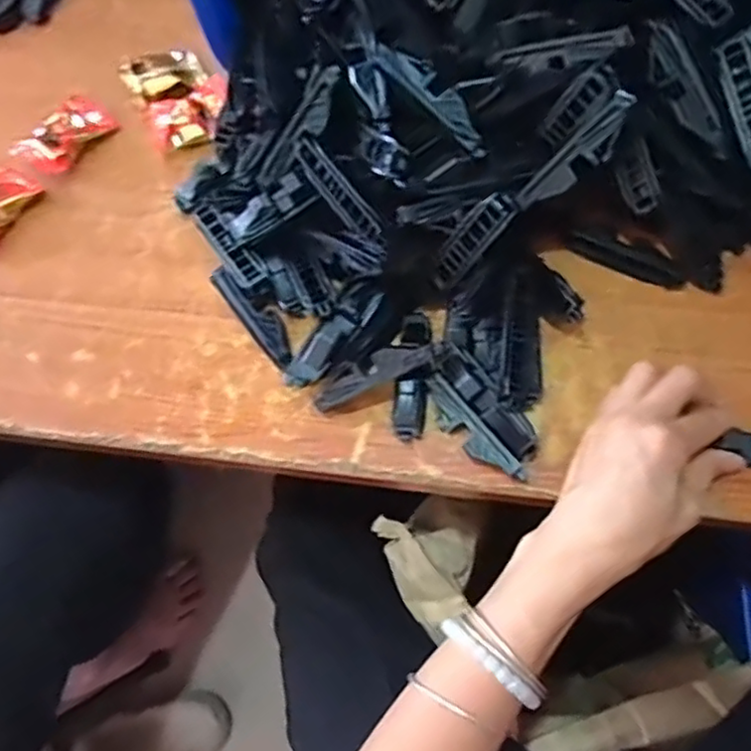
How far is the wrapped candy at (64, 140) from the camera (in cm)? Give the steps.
Opposite edges: (30, 167), (102, 106)
Physical span ≈ 6.5 cm
Apparent span = √((102 − 30)² + (167 − 106)²) = 94 px
Focal length ≈ 660 px
Distance = focal length × physical span ÷ apparent span = 660 × 6.5 ÷ 94 = 45.6 cm
